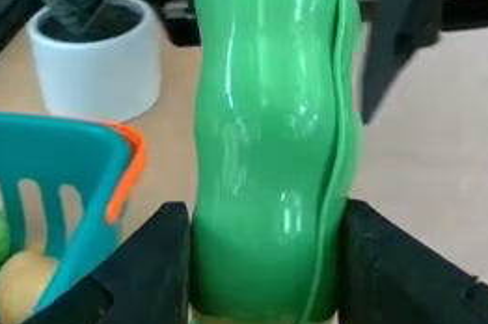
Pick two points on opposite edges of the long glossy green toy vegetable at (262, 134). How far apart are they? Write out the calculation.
Physical size ~ 2.6 cm
Edge pixels: (196, 134), (358, 136)
Size in pixels = sqrt((358 - 196)**2 + (136 - 134)**2) = 162 px
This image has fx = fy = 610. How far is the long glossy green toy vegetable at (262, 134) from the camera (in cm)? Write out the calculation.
Depth = focal length * physical size / size in pixels = 610 * 2.6 / 162 = 9.8 cm
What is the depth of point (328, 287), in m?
0.095
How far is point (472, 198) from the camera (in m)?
0.390
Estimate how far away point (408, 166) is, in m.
0.417
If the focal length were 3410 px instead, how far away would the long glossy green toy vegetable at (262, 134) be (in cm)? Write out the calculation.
Depth = focal length * physical size / size in pixels = 3410 * 2.6 / 162 = 54.7 cm
